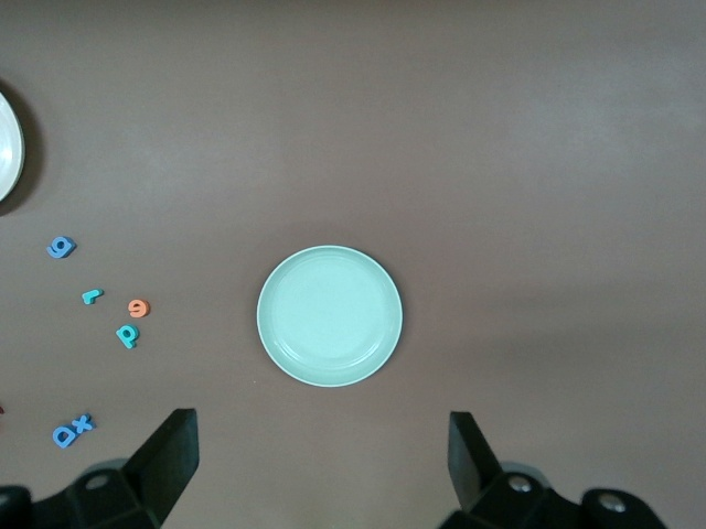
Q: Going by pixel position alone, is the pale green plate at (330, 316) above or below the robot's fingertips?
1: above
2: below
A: 1
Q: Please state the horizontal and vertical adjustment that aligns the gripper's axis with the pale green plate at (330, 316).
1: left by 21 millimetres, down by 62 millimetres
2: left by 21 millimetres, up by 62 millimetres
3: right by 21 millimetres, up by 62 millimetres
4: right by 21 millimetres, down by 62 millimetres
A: 1
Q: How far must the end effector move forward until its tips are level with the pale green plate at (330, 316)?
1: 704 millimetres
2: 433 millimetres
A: 2
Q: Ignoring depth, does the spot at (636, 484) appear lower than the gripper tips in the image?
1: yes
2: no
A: 1
